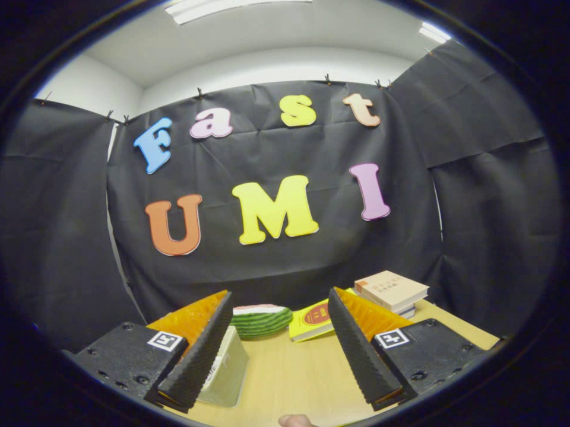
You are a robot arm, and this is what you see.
As far as I can tell, the surface at (395, 134) is 32 inches from the camera.
The black cloth wall at (278, 260) lies at roughly 30 inches from the camera.
The segment joining the surface at (366, 239) and the black cloth wall at (278, 260) has a length of 16 inches.
